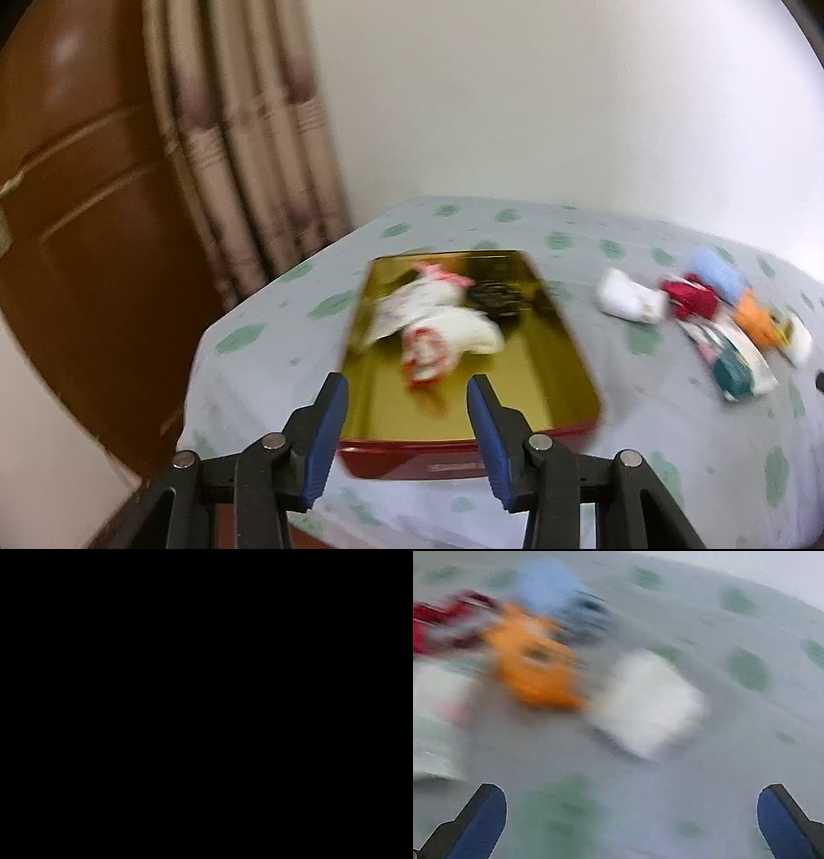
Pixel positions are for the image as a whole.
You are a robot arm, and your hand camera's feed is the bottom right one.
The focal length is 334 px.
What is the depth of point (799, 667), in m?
0.334
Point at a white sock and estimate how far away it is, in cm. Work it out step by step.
Location: (649, 700)
Edge pixels: (616, 745), (676, 668)
Apparent span = sqrt((676 - 616)**2 + (745 - 668)**2) = 98 px
Actual span ~ 6.4 cm
Distance = focal length * actual span / apparent span = 334 * 6.4 / 98 = 21.8 cm
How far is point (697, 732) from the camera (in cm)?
23.7
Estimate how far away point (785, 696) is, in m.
0.289
